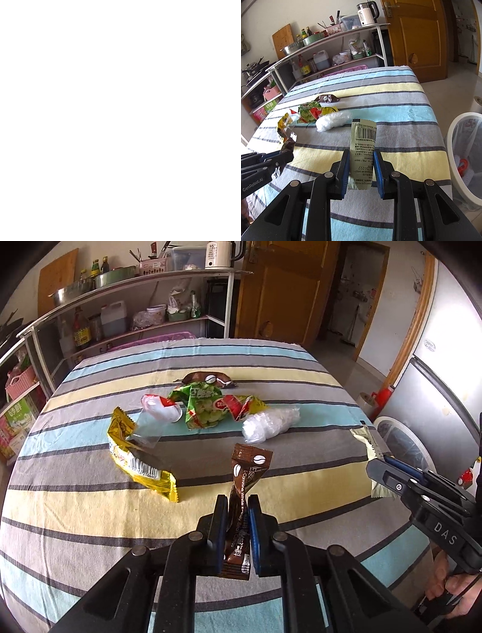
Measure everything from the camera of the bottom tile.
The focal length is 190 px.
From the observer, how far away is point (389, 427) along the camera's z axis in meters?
0.35

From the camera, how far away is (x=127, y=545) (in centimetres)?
11.3

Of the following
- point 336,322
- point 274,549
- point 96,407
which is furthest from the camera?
point 336,322

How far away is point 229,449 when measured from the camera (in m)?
0.18

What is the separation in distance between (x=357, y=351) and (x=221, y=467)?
9.095 ft

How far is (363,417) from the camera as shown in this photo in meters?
0.25

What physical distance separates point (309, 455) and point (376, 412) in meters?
0.97

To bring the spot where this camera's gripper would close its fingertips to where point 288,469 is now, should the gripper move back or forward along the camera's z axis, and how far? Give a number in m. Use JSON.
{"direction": "forward", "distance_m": 0.044}

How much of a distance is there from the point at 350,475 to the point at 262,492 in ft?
0.34

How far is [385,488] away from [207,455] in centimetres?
17.0

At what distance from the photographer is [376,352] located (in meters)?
1.64

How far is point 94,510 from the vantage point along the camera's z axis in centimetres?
12.4

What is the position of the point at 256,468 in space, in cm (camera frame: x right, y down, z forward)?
(1.1, 1.1, 11.9)

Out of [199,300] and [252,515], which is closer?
[252,515]

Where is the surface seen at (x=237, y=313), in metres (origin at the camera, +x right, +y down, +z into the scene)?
(-0.012, -0.859, 0.923)

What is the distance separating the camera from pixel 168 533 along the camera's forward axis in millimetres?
126

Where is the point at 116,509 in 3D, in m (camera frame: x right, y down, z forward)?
(-0.107, 0.050, 0.129)

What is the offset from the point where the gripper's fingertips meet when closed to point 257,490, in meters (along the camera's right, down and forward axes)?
(0.017, -0.002, 0.027)

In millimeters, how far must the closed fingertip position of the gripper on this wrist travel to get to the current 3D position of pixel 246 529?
30

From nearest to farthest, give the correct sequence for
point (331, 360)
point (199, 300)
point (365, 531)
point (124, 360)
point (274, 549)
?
point (274, 549)
point (365, 531)
point (124, 360)
point (199, 300)
point (331, 360)

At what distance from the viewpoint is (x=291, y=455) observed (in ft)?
0.61

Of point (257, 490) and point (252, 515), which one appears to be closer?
point (252, 515)

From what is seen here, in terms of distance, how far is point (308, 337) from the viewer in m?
1.28

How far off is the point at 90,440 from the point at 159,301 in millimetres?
1223

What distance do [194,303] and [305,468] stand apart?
120.7cm

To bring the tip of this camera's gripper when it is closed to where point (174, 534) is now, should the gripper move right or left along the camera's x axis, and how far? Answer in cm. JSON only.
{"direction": "left", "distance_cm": 4.9}

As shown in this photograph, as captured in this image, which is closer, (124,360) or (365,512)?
(365,512)
